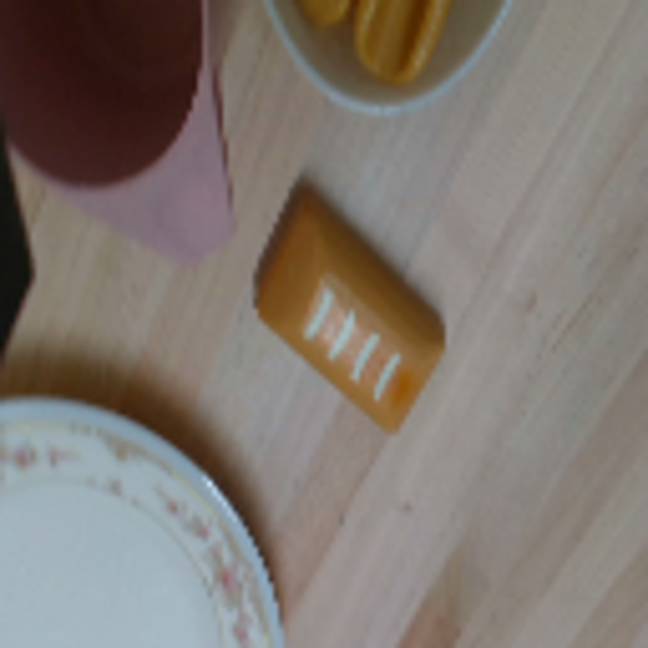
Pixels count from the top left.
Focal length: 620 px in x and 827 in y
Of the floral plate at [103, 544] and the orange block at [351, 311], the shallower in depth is the orange block.
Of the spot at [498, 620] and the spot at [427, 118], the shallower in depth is the spot at [427, 118].
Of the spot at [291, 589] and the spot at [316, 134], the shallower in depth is the spot at [316, 134].
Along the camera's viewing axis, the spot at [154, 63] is 27.5 centimetres out.
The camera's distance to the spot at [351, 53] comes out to 26.2 centimetres.
